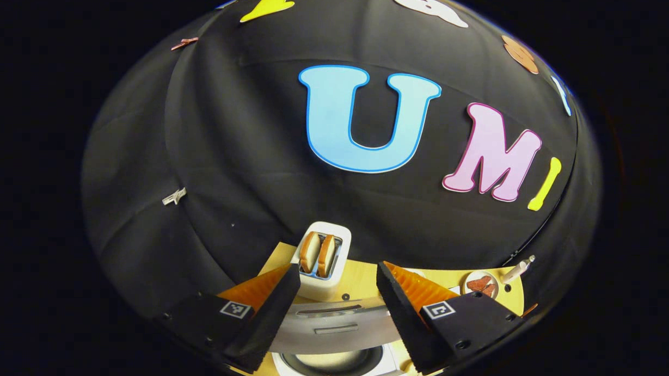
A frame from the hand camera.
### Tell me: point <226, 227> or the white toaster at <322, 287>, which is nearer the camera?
the white toaster at <322, 287>

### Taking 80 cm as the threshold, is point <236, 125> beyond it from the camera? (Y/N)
N

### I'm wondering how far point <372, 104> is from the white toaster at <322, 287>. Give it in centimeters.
49.8 cm

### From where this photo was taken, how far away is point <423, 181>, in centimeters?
43.5 cm

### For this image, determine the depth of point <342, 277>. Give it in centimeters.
51.9 cm

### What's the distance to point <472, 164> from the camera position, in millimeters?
373 mm

